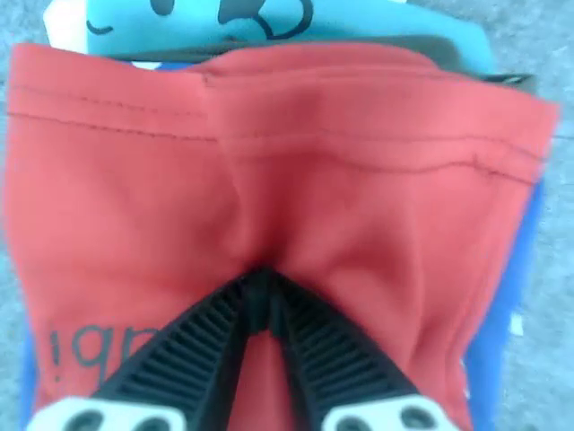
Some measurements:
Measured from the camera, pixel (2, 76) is 7.0 in away.
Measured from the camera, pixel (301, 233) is 5.3 in away.
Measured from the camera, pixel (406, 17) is 6.6 in away.
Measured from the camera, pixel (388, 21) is 6.5 in away.
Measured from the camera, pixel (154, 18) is 6.0 in away.
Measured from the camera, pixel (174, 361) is 3.6 in away.
